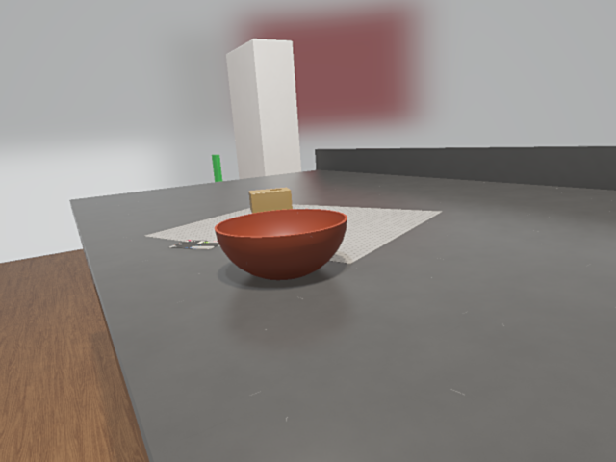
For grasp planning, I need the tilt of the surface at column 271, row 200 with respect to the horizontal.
90°.
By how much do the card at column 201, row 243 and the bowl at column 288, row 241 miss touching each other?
4.8 inches.
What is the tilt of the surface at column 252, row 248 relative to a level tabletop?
76°.
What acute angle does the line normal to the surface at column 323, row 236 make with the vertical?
82°.
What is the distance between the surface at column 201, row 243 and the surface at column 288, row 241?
12.7 inches.
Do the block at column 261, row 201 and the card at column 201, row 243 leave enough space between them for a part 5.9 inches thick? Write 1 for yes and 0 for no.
1
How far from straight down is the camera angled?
77°.
